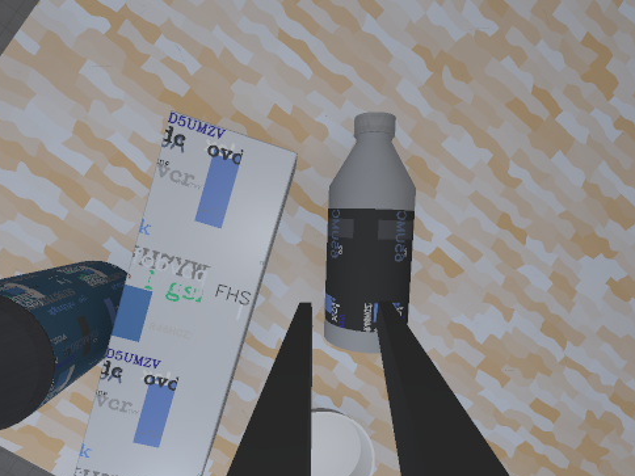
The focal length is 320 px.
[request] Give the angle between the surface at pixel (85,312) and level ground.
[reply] around 90 deg
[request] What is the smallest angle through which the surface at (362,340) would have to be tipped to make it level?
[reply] around 16 deg
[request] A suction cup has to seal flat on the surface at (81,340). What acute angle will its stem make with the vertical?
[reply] around 90 deg
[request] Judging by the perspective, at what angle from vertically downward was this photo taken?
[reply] around 6 deg
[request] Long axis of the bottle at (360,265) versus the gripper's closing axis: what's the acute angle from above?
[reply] around 87 deg
